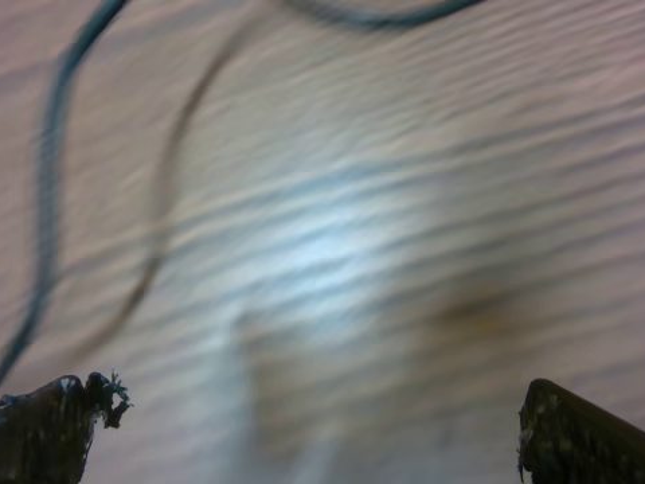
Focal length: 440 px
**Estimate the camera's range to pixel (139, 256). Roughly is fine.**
0.17 metres

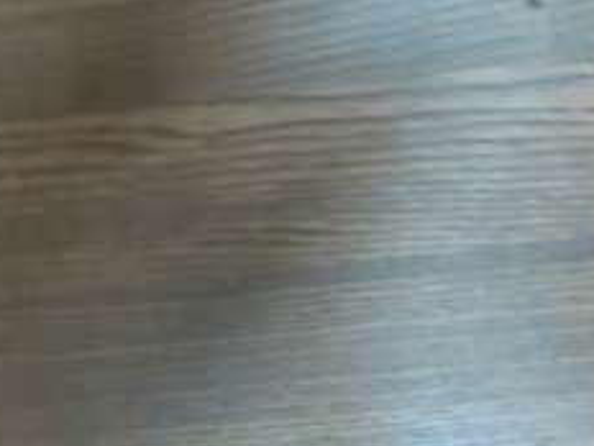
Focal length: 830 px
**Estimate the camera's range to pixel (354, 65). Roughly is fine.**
0.32 metres

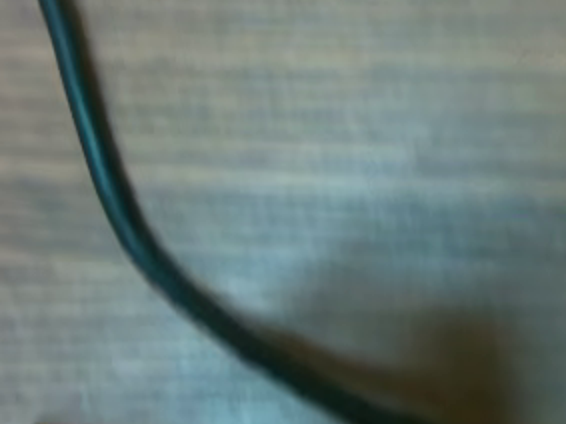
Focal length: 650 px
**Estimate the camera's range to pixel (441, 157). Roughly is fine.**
0.11 metres

